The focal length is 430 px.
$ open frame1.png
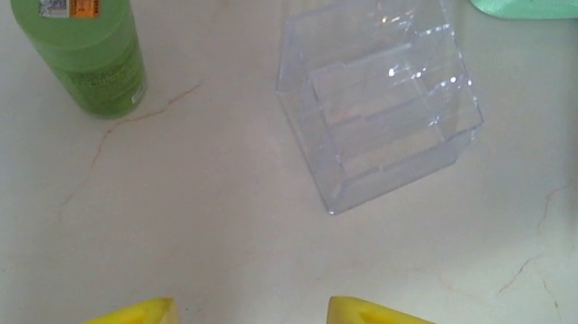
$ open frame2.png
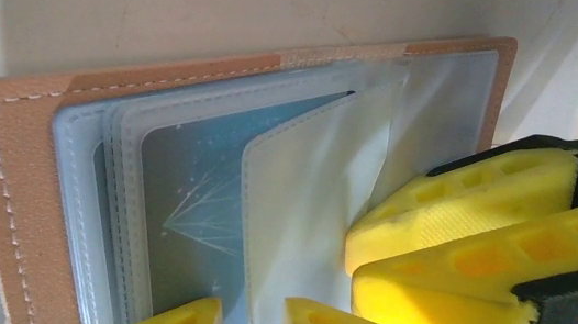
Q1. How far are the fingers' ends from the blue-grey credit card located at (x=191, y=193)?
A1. 1.3 in

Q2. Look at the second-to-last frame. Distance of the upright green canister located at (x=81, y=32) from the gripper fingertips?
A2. 5.8 in

